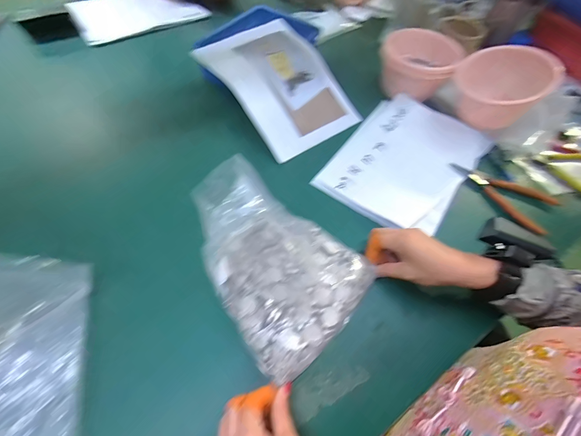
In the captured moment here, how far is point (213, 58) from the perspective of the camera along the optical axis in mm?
494

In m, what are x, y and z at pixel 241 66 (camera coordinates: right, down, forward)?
(-0.090, -0.276, 0.502)

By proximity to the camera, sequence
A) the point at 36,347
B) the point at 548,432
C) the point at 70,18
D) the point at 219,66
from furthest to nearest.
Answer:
the point at 70,18, the point at 219,66, the point at 36,347, the point at 548,432

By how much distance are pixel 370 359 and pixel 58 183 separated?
0.616 metres

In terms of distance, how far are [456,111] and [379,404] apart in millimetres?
573

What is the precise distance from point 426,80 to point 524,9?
0.429m

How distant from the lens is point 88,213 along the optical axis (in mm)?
542

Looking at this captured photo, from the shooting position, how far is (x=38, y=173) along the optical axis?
0.504m

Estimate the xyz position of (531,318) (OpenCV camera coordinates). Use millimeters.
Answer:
(290, 121, 330)

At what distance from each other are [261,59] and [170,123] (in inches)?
9.39

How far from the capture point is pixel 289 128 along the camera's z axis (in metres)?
0.511

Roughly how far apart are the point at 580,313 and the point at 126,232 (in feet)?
2.371

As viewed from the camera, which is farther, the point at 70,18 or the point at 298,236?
the point at 70,18

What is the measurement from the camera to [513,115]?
0.494 metres

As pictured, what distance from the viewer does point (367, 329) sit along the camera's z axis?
1.143ft

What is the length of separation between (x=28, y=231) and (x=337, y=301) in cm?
53.1

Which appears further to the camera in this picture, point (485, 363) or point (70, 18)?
point (70, 18)

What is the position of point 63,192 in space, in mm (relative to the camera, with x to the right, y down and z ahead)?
(-431, -48, 522)

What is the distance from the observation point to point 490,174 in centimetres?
50.1

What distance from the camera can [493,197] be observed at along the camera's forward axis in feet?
1.576

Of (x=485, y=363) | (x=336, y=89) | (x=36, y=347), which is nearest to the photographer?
(x=485, y=363)

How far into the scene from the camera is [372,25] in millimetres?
847
